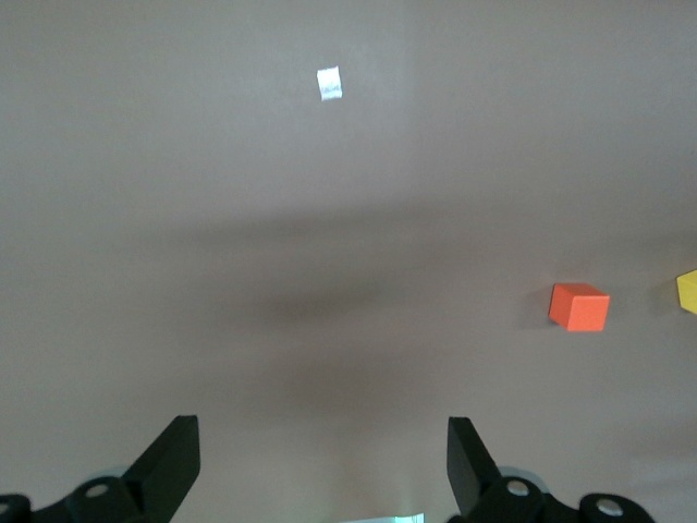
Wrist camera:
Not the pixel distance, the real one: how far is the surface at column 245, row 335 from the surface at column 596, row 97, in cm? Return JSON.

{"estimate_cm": 52.9}

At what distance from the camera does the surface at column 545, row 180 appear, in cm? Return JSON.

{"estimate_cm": 53.1}

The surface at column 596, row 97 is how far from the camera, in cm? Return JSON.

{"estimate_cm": 50.6}

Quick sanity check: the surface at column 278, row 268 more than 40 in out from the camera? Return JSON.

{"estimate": false}

